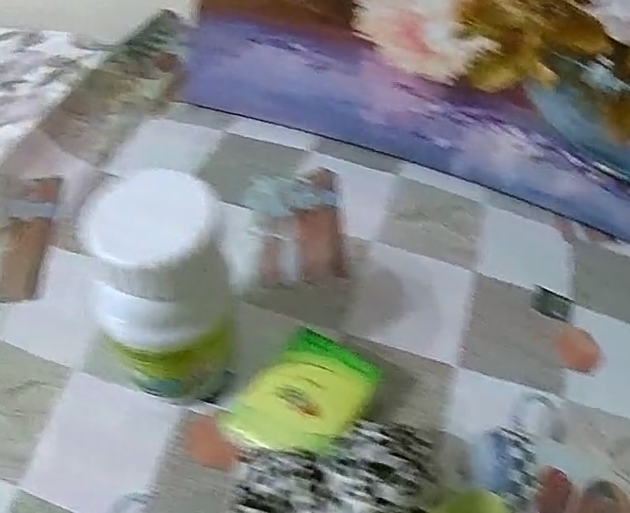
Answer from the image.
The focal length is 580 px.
Which one is closer to the lens, the chequered tablecloth near (625, 314) or the white-capped bottle near (159, 286), in this image? Tell me briefly.
The white-capped bottle is closest.
camera distance: the small green box near (300, 394) less than the spot at (86, 62)?
Yes
500 mm: is the spot at (499, 491) farther than that from the camera?
No
Relative to the camera, is the spot at (534, 473) farther off than the spot at (16, 160)?
No
From where this photo was taken, how far away is the spot at (62, 438)? Use millimetres. Tell me briefly.
Somewhere near 248 mm.
Report the depth value at the spot at (90, 458). Use millimetres. Tell me briefly.
Its depth is about 244 mm.
please estimate depth for the spot at (153, 505)
Use millimetres. Tell me briefly.
232 mm or so.
What's the straight distance from the white-capped bottle near (159, 286) over to the chequered tablecloth near (625, 314)? Use millimetres. Tell me briefly.
~281 mm
